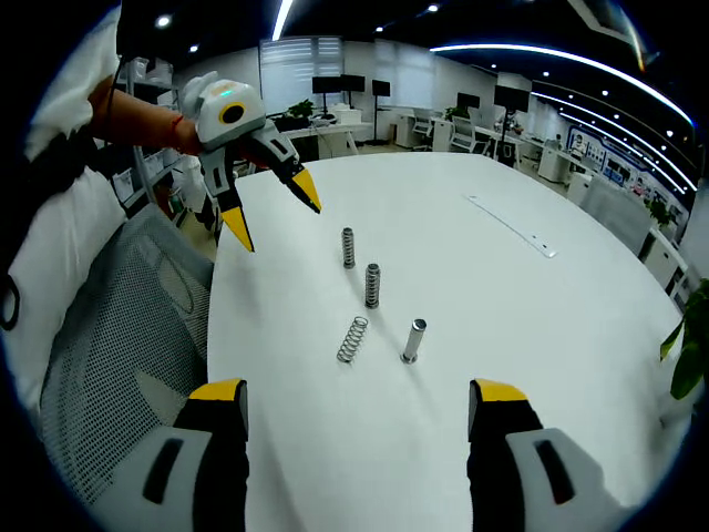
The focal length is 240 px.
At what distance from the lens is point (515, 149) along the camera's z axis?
2.931 m

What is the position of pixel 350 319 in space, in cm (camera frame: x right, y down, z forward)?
(-1.0, 5.2, 26.4)

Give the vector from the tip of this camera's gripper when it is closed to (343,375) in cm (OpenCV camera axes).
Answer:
(-1.9, 3.6, 8.7)

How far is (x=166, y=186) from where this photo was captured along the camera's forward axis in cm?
185.6

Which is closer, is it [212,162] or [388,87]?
[212,162]

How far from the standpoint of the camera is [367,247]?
371mm

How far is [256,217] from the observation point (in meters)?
0.466

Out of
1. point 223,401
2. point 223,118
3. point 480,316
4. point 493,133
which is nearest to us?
point 223,401

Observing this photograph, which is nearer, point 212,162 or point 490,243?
point 212,162

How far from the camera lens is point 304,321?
262mm

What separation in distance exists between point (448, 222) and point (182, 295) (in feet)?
1.619

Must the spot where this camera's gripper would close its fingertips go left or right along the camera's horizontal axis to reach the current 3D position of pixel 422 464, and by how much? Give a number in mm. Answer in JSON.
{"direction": "right", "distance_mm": 49}

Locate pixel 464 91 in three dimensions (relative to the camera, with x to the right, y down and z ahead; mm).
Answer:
(2637, -4572, 4035)

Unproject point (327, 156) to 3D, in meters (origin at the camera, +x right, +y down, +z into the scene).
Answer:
(-0.402, -1.489, 2.673)

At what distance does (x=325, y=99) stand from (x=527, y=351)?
485.2 centimetres

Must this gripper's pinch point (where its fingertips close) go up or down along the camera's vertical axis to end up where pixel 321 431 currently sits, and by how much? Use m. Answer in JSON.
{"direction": "down", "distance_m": 0.076}

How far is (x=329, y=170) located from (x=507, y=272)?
609 mm

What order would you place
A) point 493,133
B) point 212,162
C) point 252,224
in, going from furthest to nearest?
point 493,133 → point 252,224 → point 212,162

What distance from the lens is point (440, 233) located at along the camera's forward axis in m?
0.402

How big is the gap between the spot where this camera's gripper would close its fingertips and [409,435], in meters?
0.096

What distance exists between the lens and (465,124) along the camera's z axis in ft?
9.257

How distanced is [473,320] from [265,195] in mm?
561

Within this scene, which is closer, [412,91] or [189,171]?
[189,171]

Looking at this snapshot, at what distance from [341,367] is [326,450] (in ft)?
0.282

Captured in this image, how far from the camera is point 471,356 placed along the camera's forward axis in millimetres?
220

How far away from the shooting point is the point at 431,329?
0.251 metres

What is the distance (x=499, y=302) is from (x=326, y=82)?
184.46 inches
